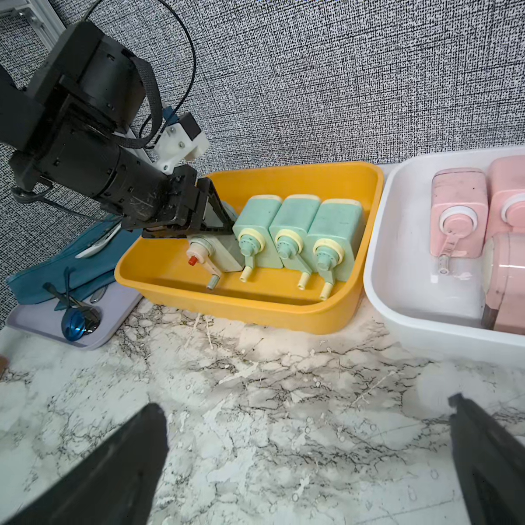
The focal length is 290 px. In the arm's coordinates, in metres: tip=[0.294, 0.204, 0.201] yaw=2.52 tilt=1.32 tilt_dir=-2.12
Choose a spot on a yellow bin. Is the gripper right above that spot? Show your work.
Yellow bin: at (261, 313)
Spot straight below the gripper: below the picture
Offset right in the picture ≈ -0.090 m
Offset up in the picture ≈ 0.158 m
Picture right, in the arm's axes = (cos(yaw), sin(yaw)) = (cos(2.52), sin(2.52)) = (-0.813, 0.582)
Picture up, in the arm's axes = (-sin(yaw), cos(yaw)) = (-0.582, -0.813)
Move = offset right * picture right + offset up * picture up = -0.090 * (-0.813, 0.582) + 0.158 * (-0.582, -0.813) = (-0.019, -0.181) m
Goal = tip + move = (0.294, 0.204) + (-0.019, -0.181) = (0.275, 0.023) m
Length of the move = sqrt((-0.019)^2 + (-0.181)^2) = 0.182 m
Lined up (within 0.02 m)? 0.182 >= 0.02, so no
